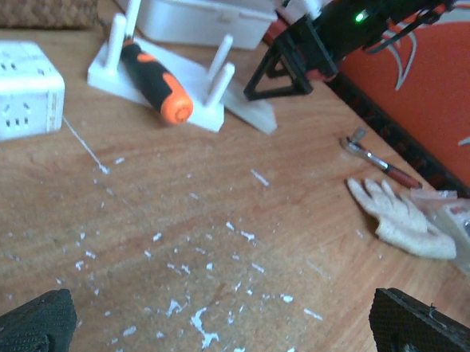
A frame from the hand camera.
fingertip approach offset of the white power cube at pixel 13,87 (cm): 15
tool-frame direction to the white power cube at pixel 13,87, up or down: up
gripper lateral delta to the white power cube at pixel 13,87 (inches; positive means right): -6
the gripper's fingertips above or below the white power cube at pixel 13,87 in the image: below
